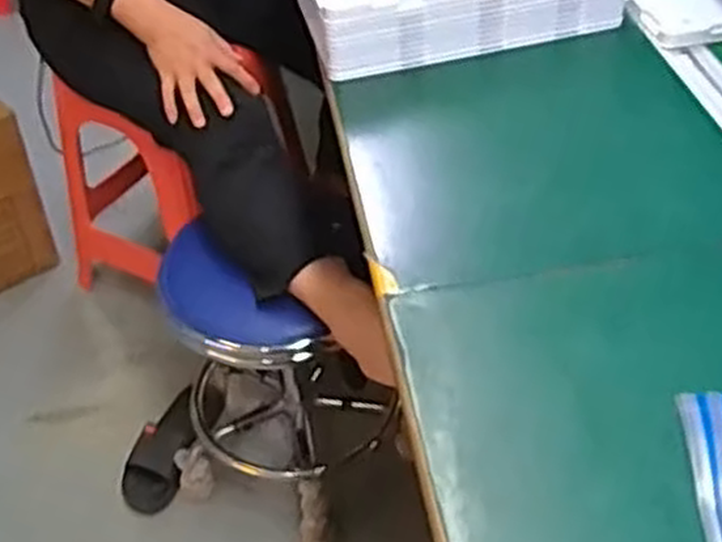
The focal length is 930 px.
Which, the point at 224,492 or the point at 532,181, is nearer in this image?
the point at 532,181

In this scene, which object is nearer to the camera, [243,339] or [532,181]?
[532,181]

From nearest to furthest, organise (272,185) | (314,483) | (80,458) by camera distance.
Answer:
(272,185), (314,483), (80,458)

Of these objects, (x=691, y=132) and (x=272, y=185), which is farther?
(x=272, y=185)

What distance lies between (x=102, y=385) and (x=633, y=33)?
3.460ft

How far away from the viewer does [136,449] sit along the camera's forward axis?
1408 millimetres

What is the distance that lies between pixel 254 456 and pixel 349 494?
0.721 ft

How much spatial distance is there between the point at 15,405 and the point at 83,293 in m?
0.287

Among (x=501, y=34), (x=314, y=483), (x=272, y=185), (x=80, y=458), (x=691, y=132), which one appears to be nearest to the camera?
(x=691, y=132)

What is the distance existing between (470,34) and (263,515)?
77.7 cm

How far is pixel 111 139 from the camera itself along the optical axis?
5.418ft

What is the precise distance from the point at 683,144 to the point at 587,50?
16.8cm

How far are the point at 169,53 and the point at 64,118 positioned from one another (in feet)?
1.303

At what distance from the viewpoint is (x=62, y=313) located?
1.655 metres

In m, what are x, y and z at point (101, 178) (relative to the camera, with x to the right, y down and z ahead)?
(-0.471, -0.166, 1.666)

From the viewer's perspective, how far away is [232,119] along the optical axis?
1.155m

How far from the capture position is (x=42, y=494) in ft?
4.663

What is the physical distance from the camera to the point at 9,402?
1501mm

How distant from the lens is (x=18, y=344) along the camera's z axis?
157.8 centimetres

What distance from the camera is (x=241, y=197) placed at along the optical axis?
113.1 centimetres

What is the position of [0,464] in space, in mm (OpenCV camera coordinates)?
(-568, 304, 1434)

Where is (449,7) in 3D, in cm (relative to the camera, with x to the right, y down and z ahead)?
(7.7, -23.1, 82.3)

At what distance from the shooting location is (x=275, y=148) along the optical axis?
3.677 feet
